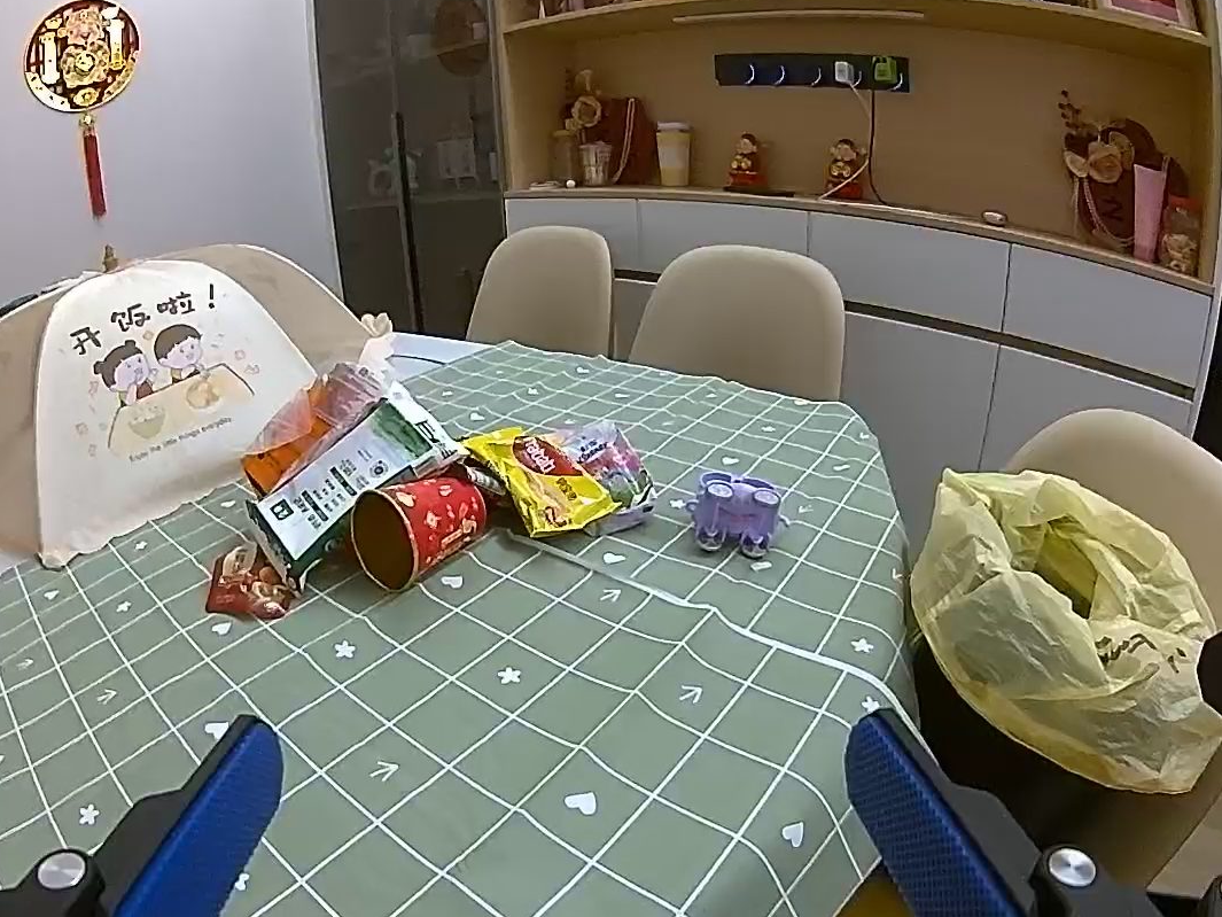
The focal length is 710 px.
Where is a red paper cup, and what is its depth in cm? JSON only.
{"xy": [409, 527], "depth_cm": 45.9}
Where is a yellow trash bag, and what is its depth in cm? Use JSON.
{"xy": [1066, 620], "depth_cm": 30.7}
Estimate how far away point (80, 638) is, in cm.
45.1
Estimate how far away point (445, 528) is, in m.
0.49
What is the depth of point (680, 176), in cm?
163.0
